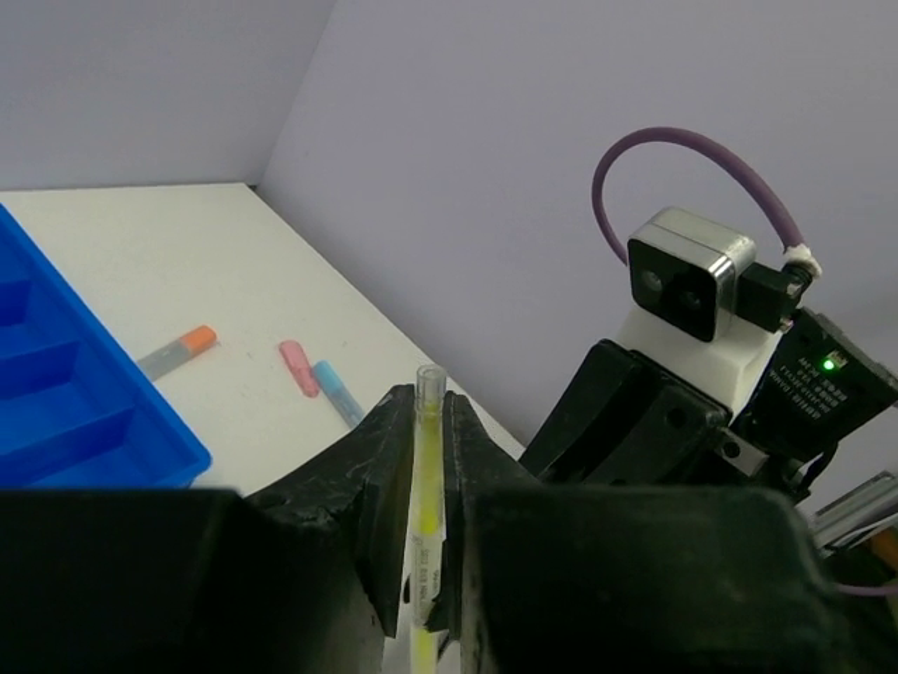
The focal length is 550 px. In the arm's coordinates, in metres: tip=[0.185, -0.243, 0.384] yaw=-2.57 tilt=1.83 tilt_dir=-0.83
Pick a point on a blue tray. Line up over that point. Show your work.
Blue tray: at (61, 435)
Going straight down, the gripper lands at: (426, 403)
Error right in the picture ~ -0.146 m
Error up in the picture ~ 0.185 m, after correcting for the viewing angle (in raw pixels, the point is below the landing spot)
Picture right, in the arm's axes = (cos(yaw), sin(yaw)) = (cos(-2.57), sin(-2.57)) = (-0.841, -0.541)
Picture up, in the arm's axes = (-sin(yaw), cos(yaw)) = (0.541, -0.841)
Move = error right * picture right + error up * picture up = -0.146 * (-0.841, -0.541) + 0.185 * (0.541, -0.841) = (0.223, -0.077) m
Goal = tip + move = (0.185, -0.243) + (0.223, -0.077) = (0.408, -0.320) m
Length of the move = sqrt(0.223**2 + (-0.077)**2) = 0.236 m
Lined up already (within 0.02 m)? 0.236 >= 0.02, so no
